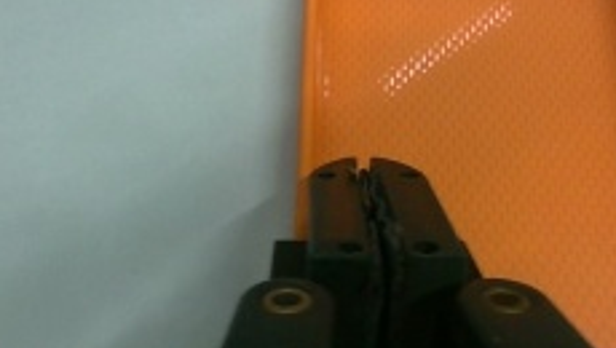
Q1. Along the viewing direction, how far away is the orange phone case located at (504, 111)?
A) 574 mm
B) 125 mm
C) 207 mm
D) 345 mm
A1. B) 125 mm

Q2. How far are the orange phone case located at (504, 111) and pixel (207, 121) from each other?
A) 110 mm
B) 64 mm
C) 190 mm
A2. B) 64 mm

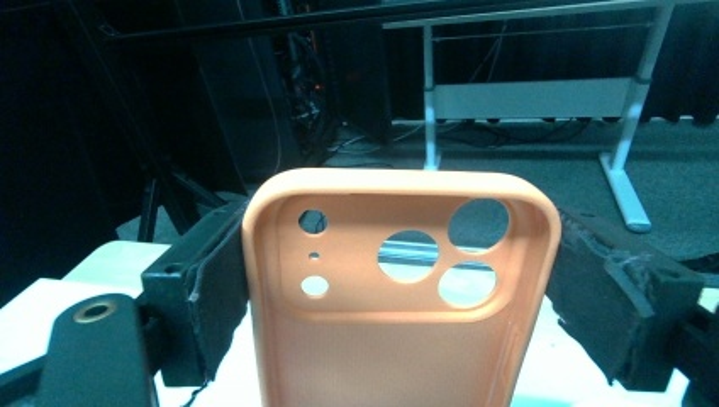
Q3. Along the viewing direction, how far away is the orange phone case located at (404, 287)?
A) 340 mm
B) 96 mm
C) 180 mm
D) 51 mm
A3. B) 96 mm

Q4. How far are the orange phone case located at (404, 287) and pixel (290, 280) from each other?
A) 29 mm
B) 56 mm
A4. A) 29 mm

